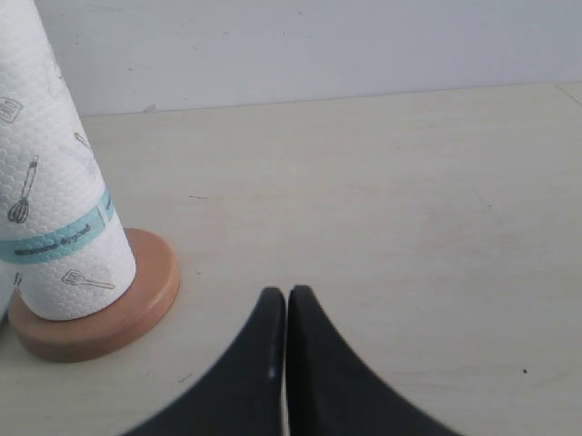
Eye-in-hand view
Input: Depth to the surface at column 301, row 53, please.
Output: 0.621 m
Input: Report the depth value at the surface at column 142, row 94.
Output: 0.664 m
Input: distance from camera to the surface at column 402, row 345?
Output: 0.305 m
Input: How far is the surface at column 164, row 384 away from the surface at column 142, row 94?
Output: 0.479 m
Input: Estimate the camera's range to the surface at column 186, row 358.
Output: 0.312 m
